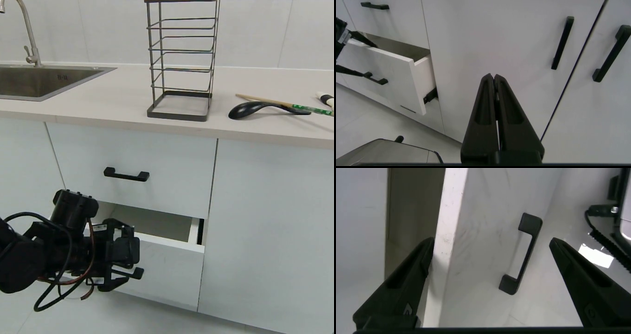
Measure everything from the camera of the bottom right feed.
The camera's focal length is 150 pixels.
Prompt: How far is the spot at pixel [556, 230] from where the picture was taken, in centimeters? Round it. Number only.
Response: 51

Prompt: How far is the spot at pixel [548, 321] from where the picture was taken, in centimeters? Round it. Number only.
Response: 59

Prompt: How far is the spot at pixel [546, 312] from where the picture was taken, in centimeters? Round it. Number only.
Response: 60

